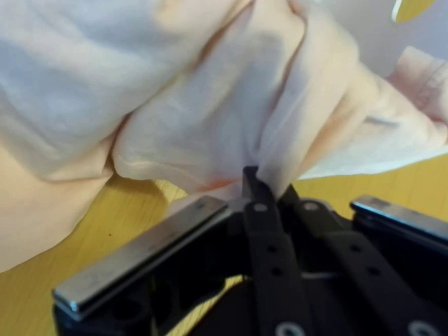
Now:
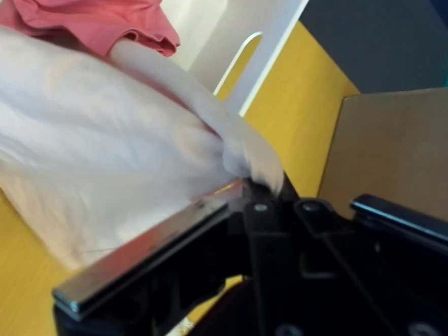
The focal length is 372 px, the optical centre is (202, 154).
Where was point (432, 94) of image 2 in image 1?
out of view
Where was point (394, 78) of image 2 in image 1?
out of view
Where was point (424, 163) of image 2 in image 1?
out of view
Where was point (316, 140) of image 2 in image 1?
out of view
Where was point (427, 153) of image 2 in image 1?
out of view
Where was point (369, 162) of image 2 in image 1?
out of view
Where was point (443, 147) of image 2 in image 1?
out of view
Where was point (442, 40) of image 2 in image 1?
out of view
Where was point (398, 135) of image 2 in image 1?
out of view
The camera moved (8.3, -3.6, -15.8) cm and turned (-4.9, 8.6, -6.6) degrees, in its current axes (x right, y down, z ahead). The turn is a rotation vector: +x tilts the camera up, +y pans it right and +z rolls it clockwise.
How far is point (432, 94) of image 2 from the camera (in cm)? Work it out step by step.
Match in image 1: out of view, so can't triangulate
Estimated depth ≈ 51.1 cm
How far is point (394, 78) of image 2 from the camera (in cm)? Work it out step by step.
Match in image 1: out of view, so can't triangulate
Estimated depth ≈ 184.5 cm
